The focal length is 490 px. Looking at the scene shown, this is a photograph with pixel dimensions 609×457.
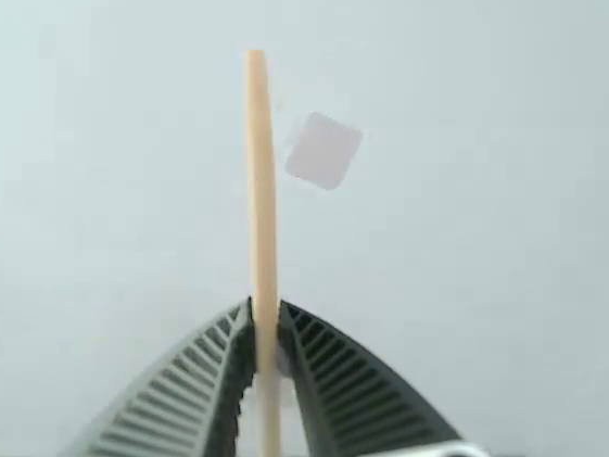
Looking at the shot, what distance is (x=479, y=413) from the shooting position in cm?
68.4

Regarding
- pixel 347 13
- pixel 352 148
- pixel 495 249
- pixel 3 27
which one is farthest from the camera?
pixel 495 249

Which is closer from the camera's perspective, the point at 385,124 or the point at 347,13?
the point at 347,13

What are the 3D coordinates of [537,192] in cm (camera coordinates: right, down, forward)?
(26.2, -4.0, 55.8)

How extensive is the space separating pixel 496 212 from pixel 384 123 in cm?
18.0

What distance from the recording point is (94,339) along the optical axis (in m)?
0.439

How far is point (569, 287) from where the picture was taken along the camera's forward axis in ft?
2.099

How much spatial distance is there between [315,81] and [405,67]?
0.287ft

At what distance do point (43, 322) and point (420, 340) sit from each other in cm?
40.4

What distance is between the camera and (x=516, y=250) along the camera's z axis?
22.96 inches

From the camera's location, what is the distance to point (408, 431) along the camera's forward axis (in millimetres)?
85

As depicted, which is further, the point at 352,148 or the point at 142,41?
the point at 352,148

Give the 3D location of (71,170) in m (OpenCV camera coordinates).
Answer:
(-0.183, -0.045, 0.383)

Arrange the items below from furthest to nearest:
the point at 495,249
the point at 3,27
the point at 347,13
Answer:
the point at 495,249 → the point at 347,13 → the point at 3,27

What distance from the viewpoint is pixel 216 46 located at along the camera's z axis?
0.394 m

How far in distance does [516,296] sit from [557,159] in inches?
6.91

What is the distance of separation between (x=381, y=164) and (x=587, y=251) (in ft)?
1.079

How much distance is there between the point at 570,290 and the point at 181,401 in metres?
0.665

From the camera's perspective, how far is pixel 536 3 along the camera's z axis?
1.532 feet

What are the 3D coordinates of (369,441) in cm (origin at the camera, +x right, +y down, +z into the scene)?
(1.1, 3.6, 8.3)

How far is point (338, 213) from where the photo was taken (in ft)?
1.586

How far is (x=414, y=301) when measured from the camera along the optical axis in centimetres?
56.0
